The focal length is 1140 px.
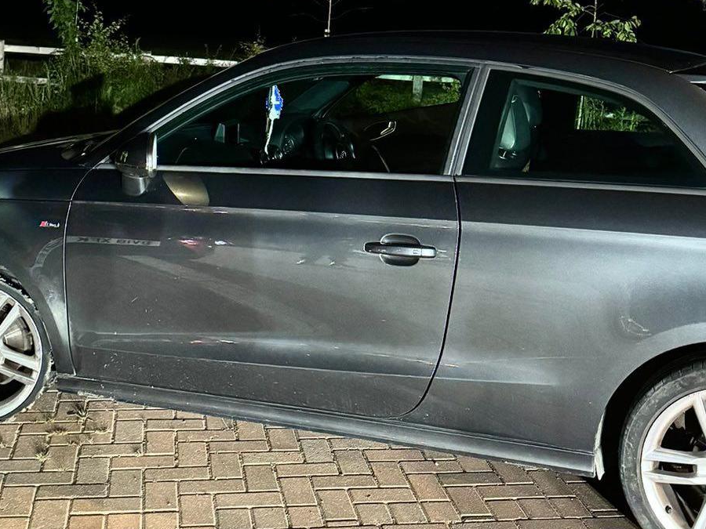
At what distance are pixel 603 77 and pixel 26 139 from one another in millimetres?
9348

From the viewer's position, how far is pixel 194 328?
4.52 metres

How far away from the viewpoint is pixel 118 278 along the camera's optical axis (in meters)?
4.60

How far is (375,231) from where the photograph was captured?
13.6 ft

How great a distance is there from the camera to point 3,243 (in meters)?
4.81

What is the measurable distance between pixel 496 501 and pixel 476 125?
1500 mm

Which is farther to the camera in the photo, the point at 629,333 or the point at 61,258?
the point at 61,258

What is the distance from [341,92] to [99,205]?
3.76 feet

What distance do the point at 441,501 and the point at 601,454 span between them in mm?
700

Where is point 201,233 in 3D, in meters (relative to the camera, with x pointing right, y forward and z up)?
(-0.59, 4.42, 0.12)

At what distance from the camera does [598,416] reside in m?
4.05

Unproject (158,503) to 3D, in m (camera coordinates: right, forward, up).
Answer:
(-0.74, 4.38, -0.92)

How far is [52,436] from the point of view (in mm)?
4990

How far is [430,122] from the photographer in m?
4.44

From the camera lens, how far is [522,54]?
425 cm

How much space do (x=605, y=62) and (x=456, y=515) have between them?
5.92 ft

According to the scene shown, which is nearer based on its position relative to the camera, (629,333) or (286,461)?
(629,333)

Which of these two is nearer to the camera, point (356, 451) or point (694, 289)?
point (694, 289)

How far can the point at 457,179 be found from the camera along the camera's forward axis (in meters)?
4.14

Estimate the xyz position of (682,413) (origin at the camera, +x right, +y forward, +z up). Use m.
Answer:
(1.18, 4.01, -0.53)

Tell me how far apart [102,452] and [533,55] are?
2419 millimetres
